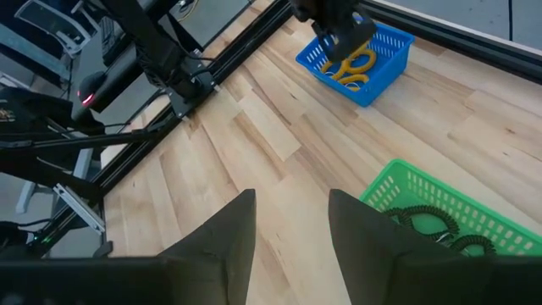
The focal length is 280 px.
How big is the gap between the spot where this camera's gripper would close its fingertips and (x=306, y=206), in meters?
0.301

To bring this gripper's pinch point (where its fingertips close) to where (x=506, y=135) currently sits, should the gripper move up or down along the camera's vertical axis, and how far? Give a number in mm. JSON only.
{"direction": "up", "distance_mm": 40}

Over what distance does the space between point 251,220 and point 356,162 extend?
33.6 cm

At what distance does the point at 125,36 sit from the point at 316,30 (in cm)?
83.9

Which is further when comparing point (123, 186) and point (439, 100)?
point (123, 186)

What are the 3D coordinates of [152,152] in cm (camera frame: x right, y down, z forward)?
(-29.2, -0.5, 68.6)

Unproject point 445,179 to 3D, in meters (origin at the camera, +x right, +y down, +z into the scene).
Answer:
(0.210, 0.030, 0.324)

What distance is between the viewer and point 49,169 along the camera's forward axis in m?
0.614

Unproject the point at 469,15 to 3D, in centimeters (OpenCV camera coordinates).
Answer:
(99.0, -68.1, 133.7)

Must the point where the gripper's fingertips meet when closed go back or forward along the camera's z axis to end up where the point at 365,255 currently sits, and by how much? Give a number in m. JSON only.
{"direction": "back", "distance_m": 0.034}

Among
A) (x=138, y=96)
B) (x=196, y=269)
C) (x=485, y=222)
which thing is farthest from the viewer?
(x=138, y=96)

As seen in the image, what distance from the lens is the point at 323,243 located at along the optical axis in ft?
1.196

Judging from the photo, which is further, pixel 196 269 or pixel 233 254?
pixel 233 254

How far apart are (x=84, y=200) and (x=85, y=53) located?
843 mm

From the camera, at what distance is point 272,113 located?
52.6 cm

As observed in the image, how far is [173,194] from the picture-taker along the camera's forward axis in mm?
570

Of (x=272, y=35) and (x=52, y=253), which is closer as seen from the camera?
(x=272, y=35)

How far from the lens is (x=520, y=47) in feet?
1.121

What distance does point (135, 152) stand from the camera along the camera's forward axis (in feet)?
2.291

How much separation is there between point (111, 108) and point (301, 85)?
764 mm

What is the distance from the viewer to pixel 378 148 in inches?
15.11

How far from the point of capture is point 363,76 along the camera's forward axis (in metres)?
0.445

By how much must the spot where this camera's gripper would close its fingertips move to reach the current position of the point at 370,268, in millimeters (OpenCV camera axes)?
(17, 12, -36)

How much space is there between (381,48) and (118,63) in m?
0.839

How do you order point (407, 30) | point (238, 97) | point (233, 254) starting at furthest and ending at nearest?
point (238, 97) > point (407, 30) > point (233, 254)

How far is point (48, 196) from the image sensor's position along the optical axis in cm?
185.4

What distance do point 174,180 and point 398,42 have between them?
48.9 centimetres
